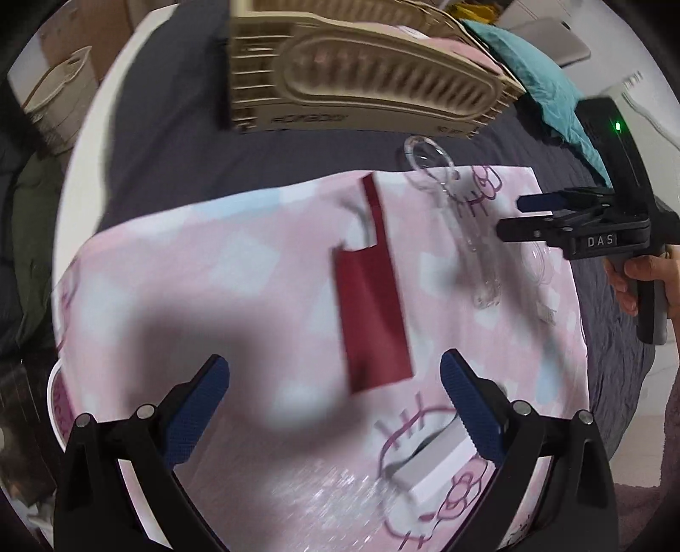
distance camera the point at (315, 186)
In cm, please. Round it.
approximately 18 centimetres
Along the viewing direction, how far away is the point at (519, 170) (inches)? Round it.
approximately 11 inches
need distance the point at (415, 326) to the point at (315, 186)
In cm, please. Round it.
approximately 13 centimetres
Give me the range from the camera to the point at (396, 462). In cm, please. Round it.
approximately 16 centimetres
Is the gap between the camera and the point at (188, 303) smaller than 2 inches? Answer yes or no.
no
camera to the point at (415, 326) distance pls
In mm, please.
approximately 189 millimetres
